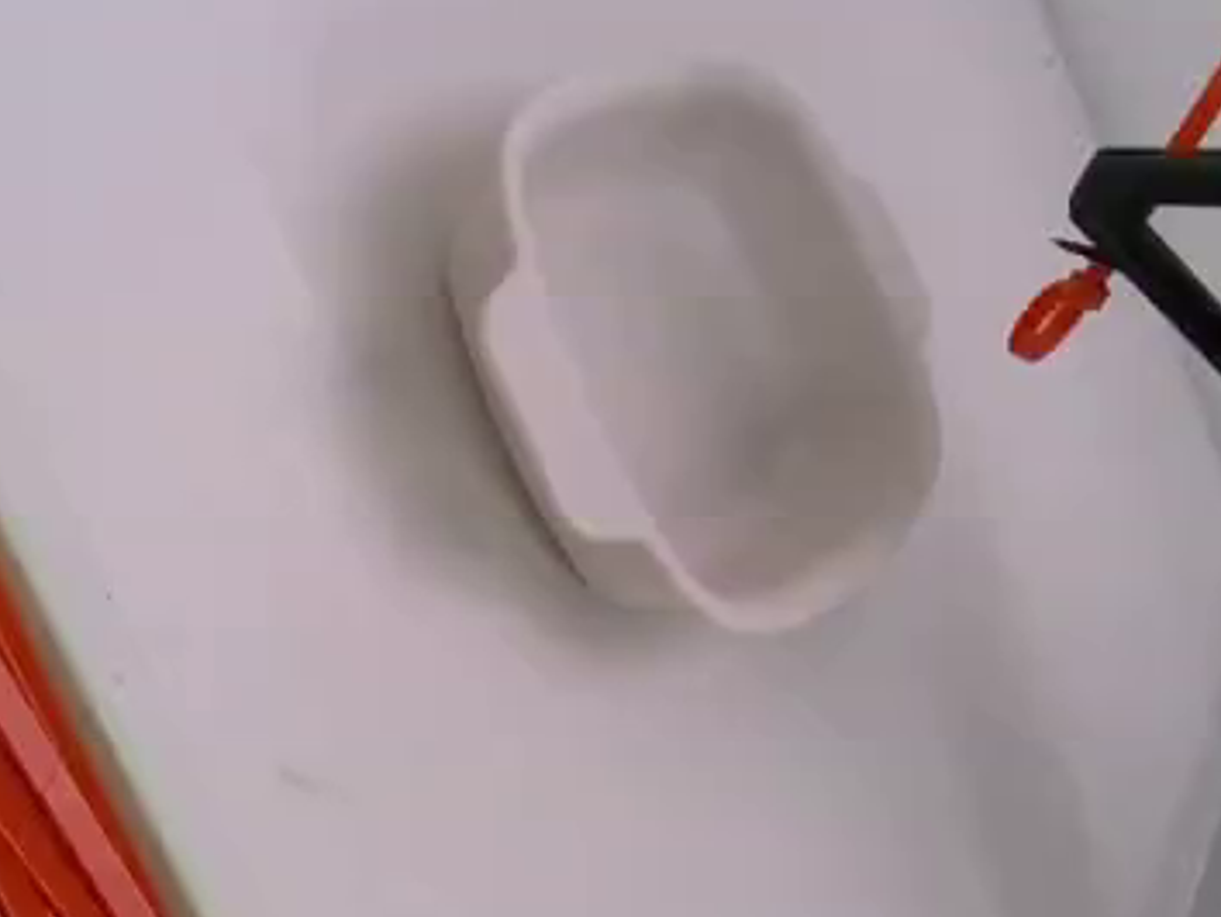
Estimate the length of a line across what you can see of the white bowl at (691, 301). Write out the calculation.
Physical size ≈ 14.5 cm
Edge pixels: (590, 83), (824, 609)
Apparent size = sqrt((824 - 590)^2 + (609 - 83)^2) = 576 px
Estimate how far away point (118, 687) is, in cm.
23.6
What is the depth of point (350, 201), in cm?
31.5
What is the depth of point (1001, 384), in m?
0.615
